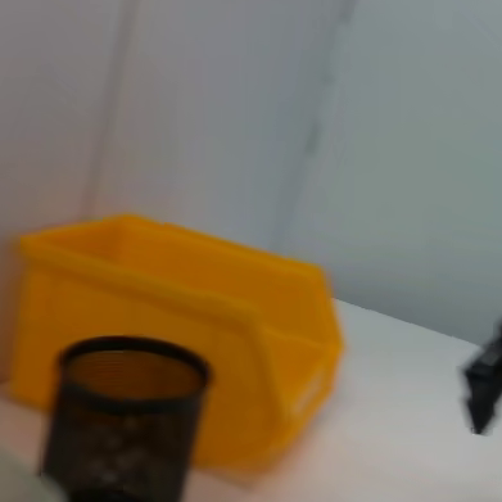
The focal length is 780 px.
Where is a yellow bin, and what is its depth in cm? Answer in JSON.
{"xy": [251, 310], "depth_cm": 49.4}
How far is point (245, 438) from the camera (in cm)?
51.3
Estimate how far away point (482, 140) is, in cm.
93.0
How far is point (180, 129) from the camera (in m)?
0.693
